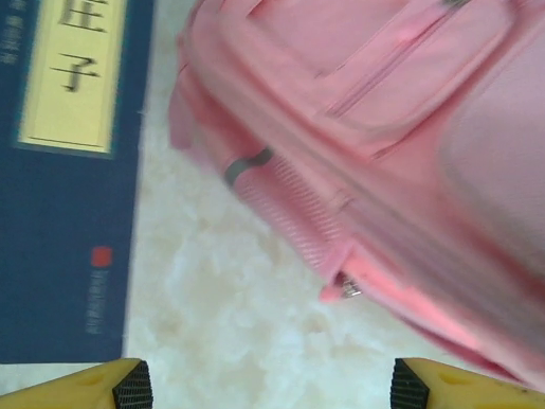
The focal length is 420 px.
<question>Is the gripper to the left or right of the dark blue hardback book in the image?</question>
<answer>Right</answer>
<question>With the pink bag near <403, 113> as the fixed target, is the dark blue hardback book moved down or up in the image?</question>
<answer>Down</answer>
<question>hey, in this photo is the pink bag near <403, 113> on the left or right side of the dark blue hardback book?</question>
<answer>Right</answer>
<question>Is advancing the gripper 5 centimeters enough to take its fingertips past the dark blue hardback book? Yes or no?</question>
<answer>No</answer>
